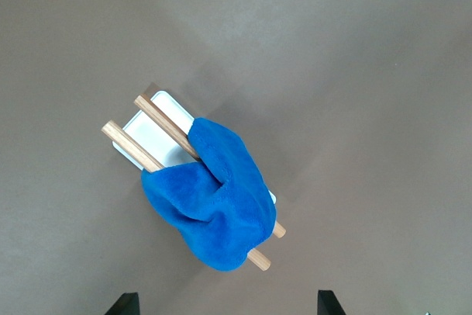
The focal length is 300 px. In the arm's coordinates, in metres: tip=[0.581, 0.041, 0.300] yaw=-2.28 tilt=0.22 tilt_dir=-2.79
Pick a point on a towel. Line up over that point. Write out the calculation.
Towel: at (211, 199)
Spot straight below the gripper: (211, 219)
Error right in the image ~ 0.000 m
Error up in the image ~ 0.023 m
Image right, in the arm's axes = (cos(yaw), sin(yaw)) = (cos(-2.28), sin(-2.28)) = (-0.651, -0.759)
Image up, in the arm's axes = (-sin(yaw), cos(yaw)) = (0.759, -0.651)
Move = error right * image right + error up * image up = 0.000 * (-0.651, -0.759) + 0.023 * (0.759, -0.651) = (0.017, -0.015) m
Target = tip + move = (0.581, 0.041) + (0.017, -0.015) = (0.598, 0.026) m
Length of the move = sqrt(0.017**2 + (-0.015)**2) = 0.023 m
Lined up to begin with (within 0.02 m)? 0.023 >= 0.02, so no
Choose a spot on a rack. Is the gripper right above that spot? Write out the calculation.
Rack: at (165, 119)
Spot straight below the gripper: (211, 219)
Error right in the image ~ -0.043 m
Error up in the image ~ 0.100 m
Image right, in the arm's axes = (cos(yaw), sin(yaw)) = (cos(-2.28), sin(-2.28)) = (-0.651, -0.759)
Image up, in the arm's axes = (-sin(yaw), cos(yaw)) = (0.759, -0.651)
Move = error right * image right + error up * image up = -0.043 * (-0.651, -0.759) + 0.100 * (0.759, -0.651) = (0.104, -0.032) m
Target = tip + move = (0.581, 0.041) + (0.104, -0.032) = (0.685, 0.009) m
Length of the move = sqrt(0.104**2 + (-0.032)**2) = 0.109 m
Lined up (within 0.02 m)? 0.109 >= 0.02, so no
